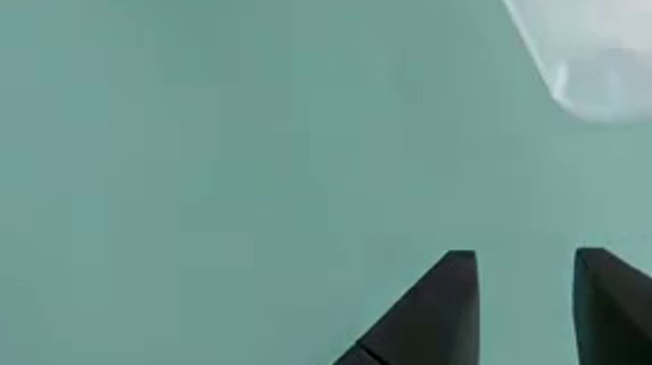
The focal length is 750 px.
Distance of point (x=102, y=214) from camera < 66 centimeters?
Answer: yes
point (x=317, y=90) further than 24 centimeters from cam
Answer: yes
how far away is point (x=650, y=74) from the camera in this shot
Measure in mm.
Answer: Estimated at 340 millimeters.
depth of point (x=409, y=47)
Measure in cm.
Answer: Roughly 35.6 centimeters from the viewpoint.
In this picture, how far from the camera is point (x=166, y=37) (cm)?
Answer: It's about 36.1 centimeters away.
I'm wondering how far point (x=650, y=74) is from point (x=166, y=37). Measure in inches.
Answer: roughly 9.1 inches
